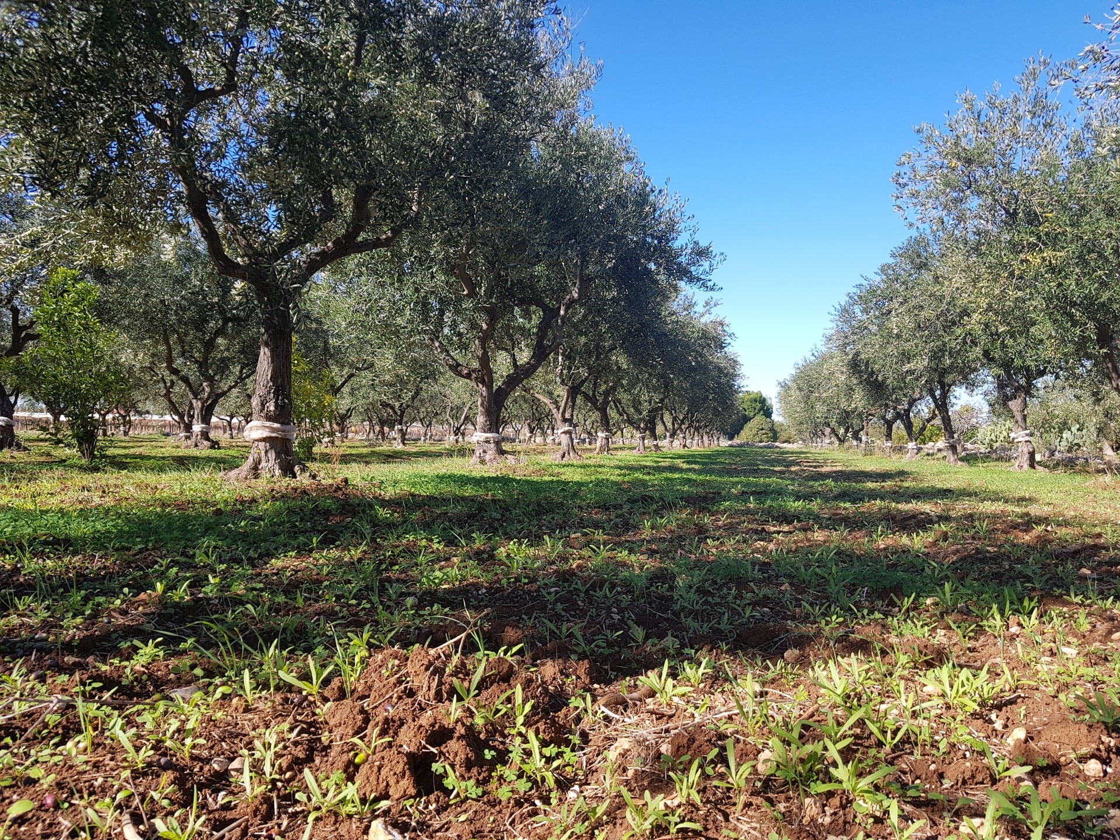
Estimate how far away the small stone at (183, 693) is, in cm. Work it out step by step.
Opposite edges: (170, 697), (201, 690)
Real size ≈ 17.4 cm
Size in the image = √((201 − 170)² + (697 − 690)²) = 32 px
Focal length ≈ 550 px
Distance from the camera = focal length × real size ÷ size in the image = 550 × 17.4 ÷ 32 = 299.1 cm
